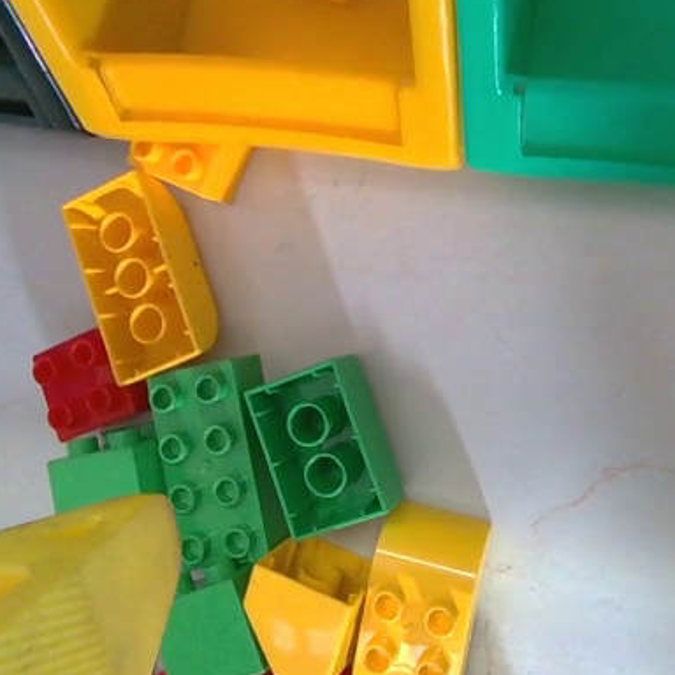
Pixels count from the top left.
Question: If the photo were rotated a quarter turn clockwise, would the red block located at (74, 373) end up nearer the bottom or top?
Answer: top

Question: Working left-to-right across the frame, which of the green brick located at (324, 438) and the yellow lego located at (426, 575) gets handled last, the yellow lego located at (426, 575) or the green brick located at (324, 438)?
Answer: the yellow lego

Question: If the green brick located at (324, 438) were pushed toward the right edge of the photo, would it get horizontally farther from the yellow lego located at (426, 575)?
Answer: no

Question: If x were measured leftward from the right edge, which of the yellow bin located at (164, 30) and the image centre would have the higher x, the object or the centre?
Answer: the object

